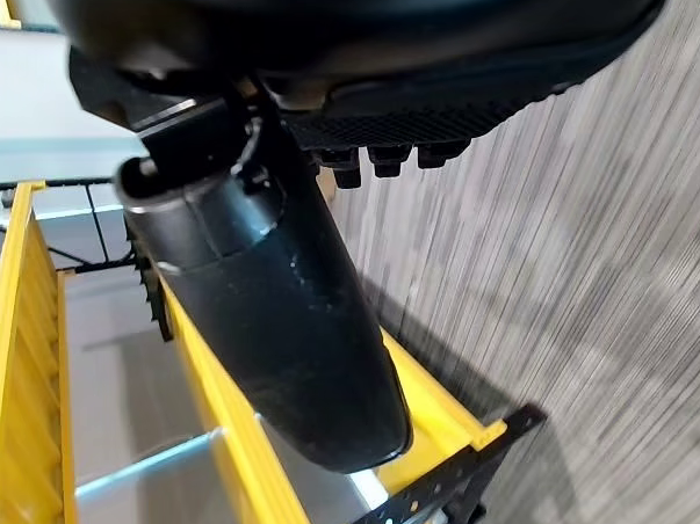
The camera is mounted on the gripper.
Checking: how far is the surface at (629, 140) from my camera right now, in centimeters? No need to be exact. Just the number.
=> 56
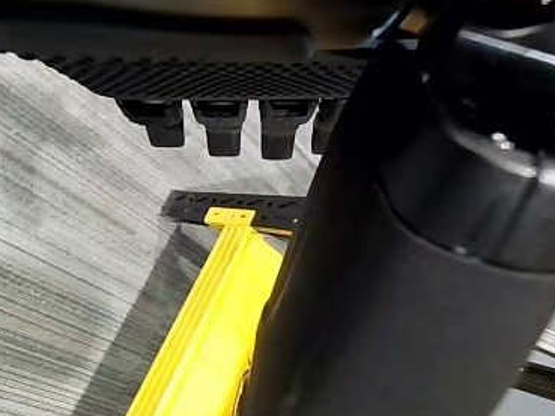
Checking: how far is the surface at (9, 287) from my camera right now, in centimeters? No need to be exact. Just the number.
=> 57
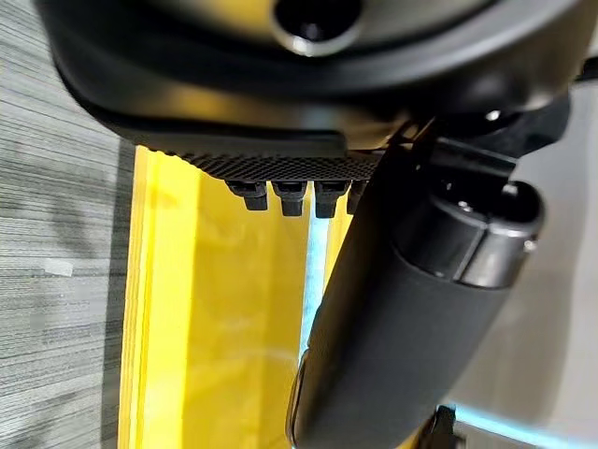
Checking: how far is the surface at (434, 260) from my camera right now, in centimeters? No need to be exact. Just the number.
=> 6
